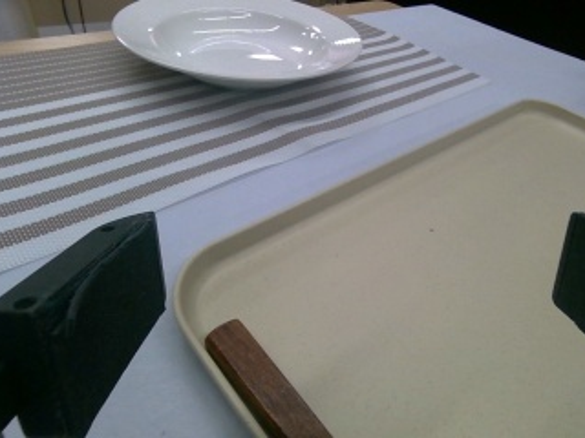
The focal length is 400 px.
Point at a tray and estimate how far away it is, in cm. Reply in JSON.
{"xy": [384, 285], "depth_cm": 19.8}
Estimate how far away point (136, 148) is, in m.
0.257
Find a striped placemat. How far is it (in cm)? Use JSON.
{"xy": [83, 135], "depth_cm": 26.0}
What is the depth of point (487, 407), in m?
0.160
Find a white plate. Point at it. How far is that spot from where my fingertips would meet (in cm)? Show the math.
Where the fingertips would meet: pixel (351, 226), depth ≈ 11.2 cm
White plate: pixel (242, 42), depth ≈ 39.2 cm
Forward = object depth − fingertip depth = 39.2 − 11.2 = 28.0 cm
Right of the fingertips ≈ -8.3 cm
Down from the fingertips ≈ -17.7 cm
Straight-line distance = √(forward² + right² + down²) = √(28.0² + (-8.3)² + (-17.7)²) = 34.1 cm
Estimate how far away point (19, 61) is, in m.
0.329
